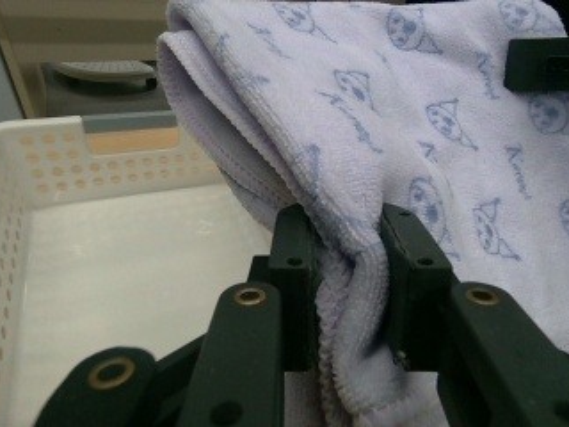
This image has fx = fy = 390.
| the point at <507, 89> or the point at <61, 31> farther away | the point at <61, 31> |
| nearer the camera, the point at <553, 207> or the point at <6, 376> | the point at <553, 207> |
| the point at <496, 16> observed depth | 18.2 cm |
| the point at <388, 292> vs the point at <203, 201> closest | the point at <388, 292> |
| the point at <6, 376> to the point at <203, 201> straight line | 20.6 cm |
